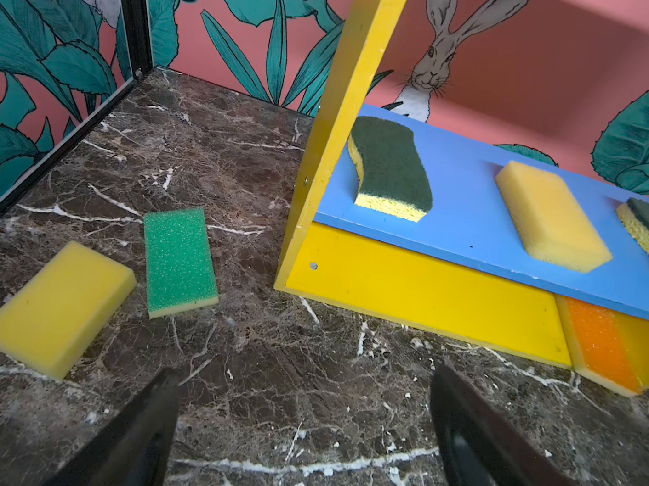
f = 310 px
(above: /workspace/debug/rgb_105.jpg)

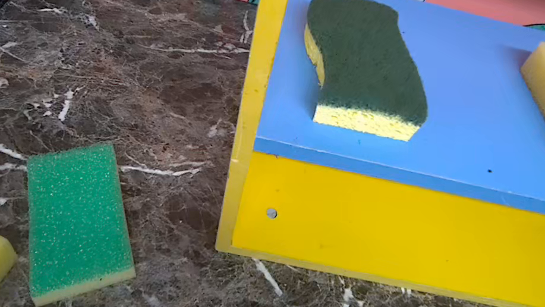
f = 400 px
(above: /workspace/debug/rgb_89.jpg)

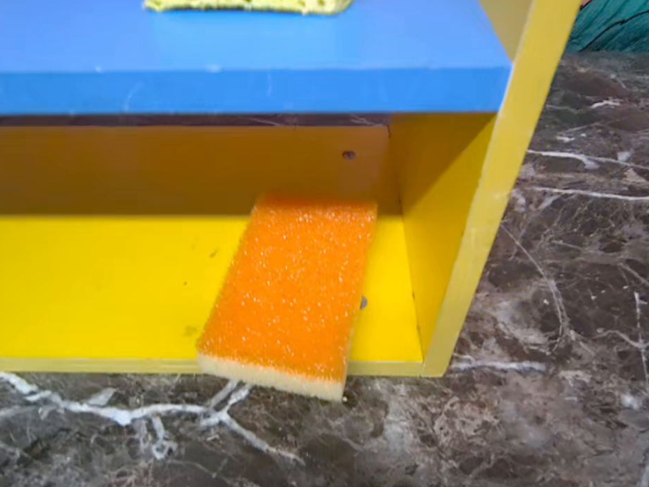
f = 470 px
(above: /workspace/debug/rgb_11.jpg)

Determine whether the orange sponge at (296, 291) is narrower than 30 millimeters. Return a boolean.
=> false
